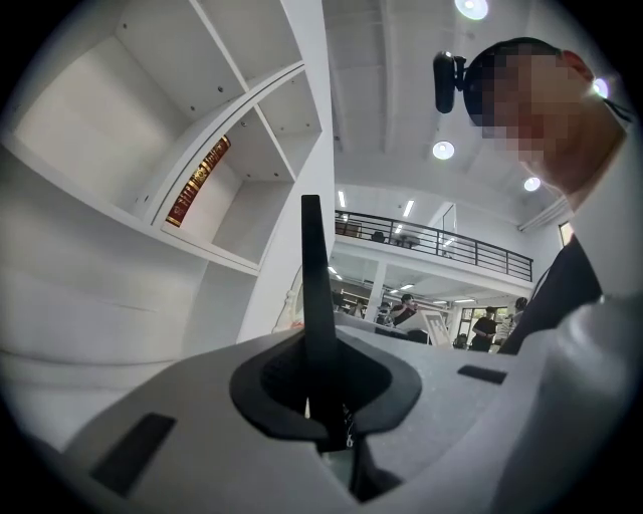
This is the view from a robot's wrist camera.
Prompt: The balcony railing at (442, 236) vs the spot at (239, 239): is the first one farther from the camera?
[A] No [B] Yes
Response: [B]

